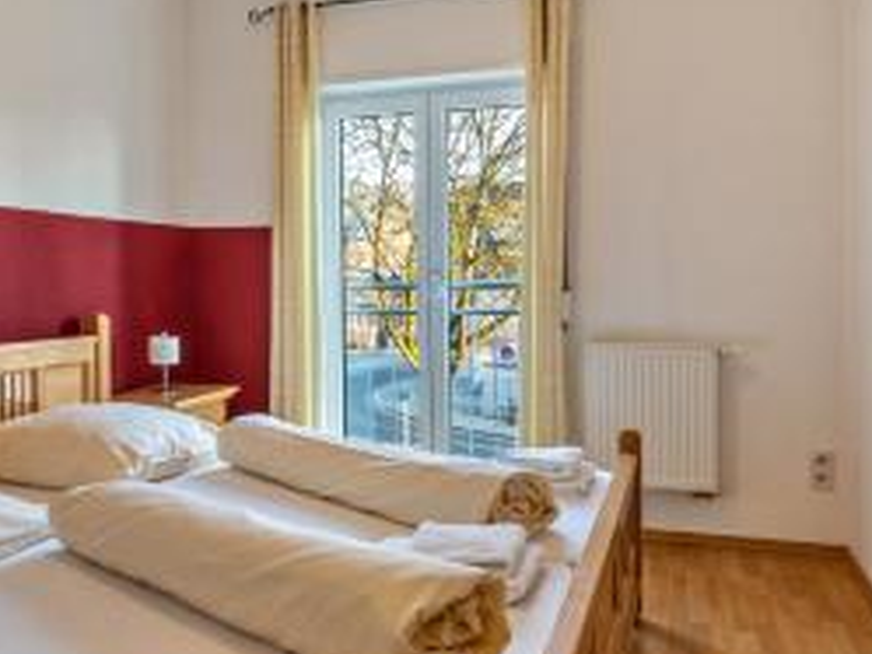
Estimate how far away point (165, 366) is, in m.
3.871
